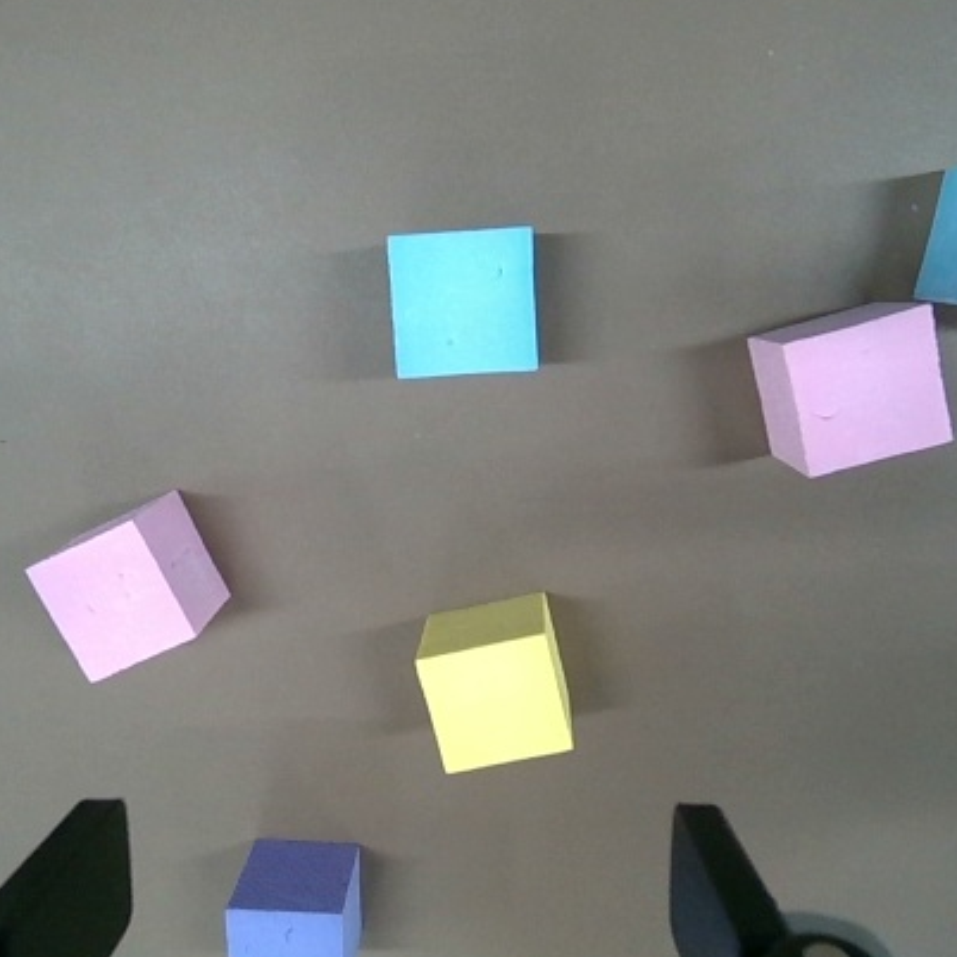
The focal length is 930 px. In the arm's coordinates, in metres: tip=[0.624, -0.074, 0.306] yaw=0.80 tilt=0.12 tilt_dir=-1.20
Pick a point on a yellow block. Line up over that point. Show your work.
Yellow block: pixel (489, 658)
Spot straight below the gripper: (468, 506)
Error right in the picture ≈ 0.010 m
Error up in the picture ≈ -0.059 m
Picture right, in the arm's axes = (cos(yaw), sin(yaw)) = (cos(0.80), sin(0.80)) = (0.697, 0.717)
Picture up, in the arm's axes = (-sin(yaw), cos(yaw)) = (-0.717, 0.697)
Move = error right × picture right + error up × picture up = 0.010 × (0.697, 0.717) + (-0.059) × (-0.717, 0.697) = (0.049, -0.034) m
New position = tip + move = (0.624, -0.074) + (0.049, -0.034) = (0.673, -0.108) m
Length of the move = √(0.049² + (-0.034)²) = 0.060 m
Lined up before moving (within 0.02 m)? 0.060 ≥ 0.02, so no
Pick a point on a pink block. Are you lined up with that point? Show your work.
Pink block: pixel (134, 586)
Spot straight below the gripper: (468, 506)
Error right in the picture ≈ -0.154 m
Error up in the picture ≈ -0.024 m
Picture right, in the arm's axes = (cos(yaw), sin(yaw)) = (cos(0.80), sin(0.80)) = (0.697, 0.717)
Picture up, in the arm's axes = (-sin(yaw), cos(yaw)) = (-0.717, 0.697)
Move = error right × picture right + error up × picture up = -0.154 × (0.697, 0.717) + (-0.024) × (-0.717, 0.697) = (-0.090, -0.127) m
New position = tip + move = (0.624, -0.074) + (-0.090, -0.127) = (0.534, -0.201) m
Length of the move = √((-0.090)² + (-0.127)²) = 0.156 m
Lined up (within 0.02 m)? 0.156 ≥ 0.02, so no
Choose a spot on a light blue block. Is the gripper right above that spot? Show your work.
Light blue block: pixel (463, 284)
Spot straight below the gripper: (468, 506)
Error right in the picture ≈ 0.002 m
Error up in the picture ≈ 0.107 m
Picture right, in the arm's axes = (cos(yaw), sin(yaw)) = (cos(0.80), sin(0.80)) = (0.697, 0.717)
Picture up, in the arm's axes = (-sin(yaw), cos(yaw)) = (-0.717, 0.697)
Move = error right × picture right + error up × picture up = 0.002 × (0.697, 0.717) + 0.107 × (-0.717, 0.697) = (-0.075, 0.076) m
New position = tip + move = (0.624, -0.074) + (-0.075, 0.076) = (0.549, 0.002) m
Length of the move = √((-0.075)² + 0.076²) = 0.107 m
Lined up (within 0.02 m)? 0.107 ≥ 0.02, so no
